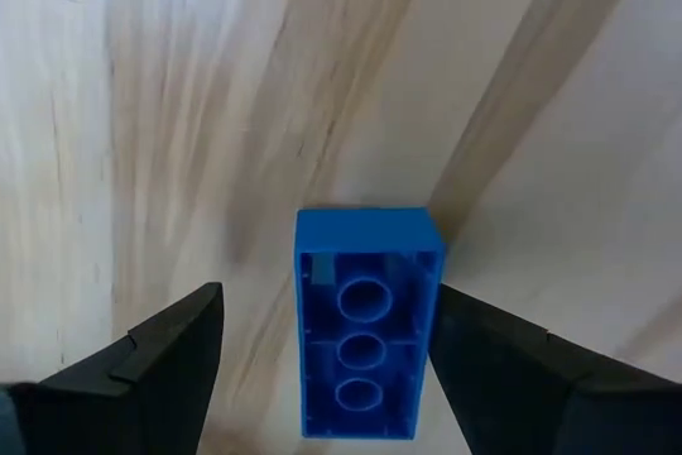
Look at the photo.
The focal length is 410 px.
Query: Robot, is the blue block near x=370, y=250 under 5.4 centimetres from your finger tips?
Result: Yes
